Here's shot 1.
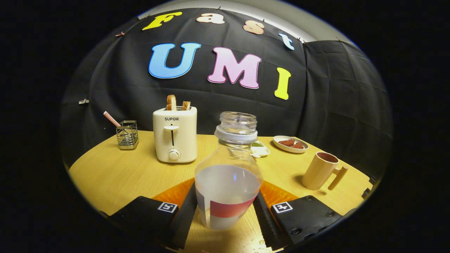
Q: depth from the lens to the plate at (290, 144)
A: The depth is 52 centimetres.
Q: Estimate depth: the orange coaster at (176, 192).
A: I'd say 10 centimetres.
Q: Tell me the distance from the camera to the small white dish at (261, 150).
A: 44 centimetres.
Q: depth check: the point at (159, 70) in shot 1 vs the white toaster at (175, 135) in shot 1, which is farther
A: My answer is the point at (159, 70) in shot 1.
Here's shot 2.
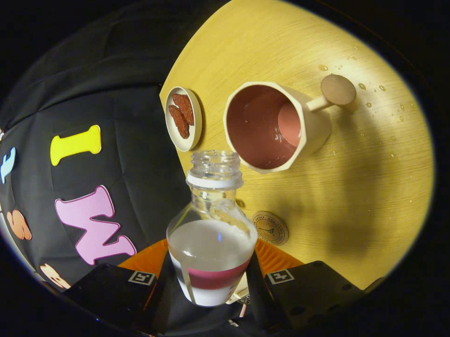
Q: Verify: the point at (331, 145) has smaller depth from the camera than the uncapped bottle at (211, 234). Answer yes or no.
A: No
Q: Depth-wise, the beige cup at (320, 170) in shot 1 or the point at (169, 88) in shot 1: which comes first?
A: The beige cup at (320, 170) in shot 1 is closer.
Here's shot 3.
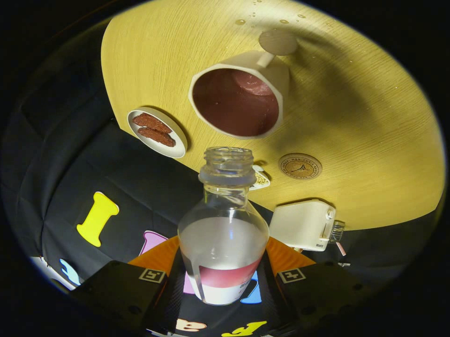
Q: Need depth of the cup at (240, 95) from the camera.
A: Roughly 18 centimetres from the viewpoint.
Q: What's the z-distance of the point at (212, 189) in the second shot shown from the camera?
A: The point at (212, 189) in the second shot shown sits about 9 centimetres away.
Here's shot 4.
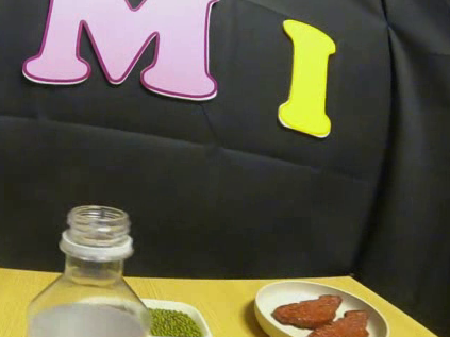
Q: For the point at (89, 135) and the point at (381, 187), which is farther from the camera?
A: I think the point at (381, 187).
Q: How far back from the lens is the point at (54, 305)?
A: 12 centimetres.
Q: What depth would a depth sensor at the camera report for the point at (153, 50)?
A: It's about 57 centimetres away.
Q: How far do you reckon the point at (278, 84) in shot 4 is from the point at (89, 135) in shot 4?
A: Roughly 40 centimetres in a straight line.
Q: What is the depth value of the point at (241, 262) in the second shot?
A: That's 8 centimetres.
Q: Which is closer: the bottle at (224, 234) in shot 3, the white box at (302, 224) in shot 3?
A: The bottle is in front.
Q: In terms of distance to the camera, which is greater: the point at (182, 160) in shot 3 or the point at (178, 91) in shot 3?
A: The point at (182, 160) in shot 3 is the farther one.
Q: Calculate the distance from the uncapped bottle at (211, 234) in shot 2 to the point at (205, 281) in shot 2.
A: 4 centimetres
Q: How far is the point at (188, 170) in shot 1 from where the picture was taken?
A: 29 centimetres or so.
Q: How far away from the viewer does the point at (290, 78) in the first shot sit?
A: 76 centimetres or so.
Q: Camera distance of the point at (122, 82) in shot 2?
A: Approximately 56 centimetres.
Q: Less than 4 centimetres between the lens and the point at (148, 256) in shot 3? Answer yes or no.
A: No
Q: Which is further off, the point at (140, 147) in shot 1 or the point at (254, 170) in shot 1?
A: The point at (140, 147) in shot 1 is further.
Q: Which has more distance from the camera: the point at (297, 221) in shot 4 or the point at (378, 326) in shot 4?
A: The point at (297, 221) in shot 4 is further.
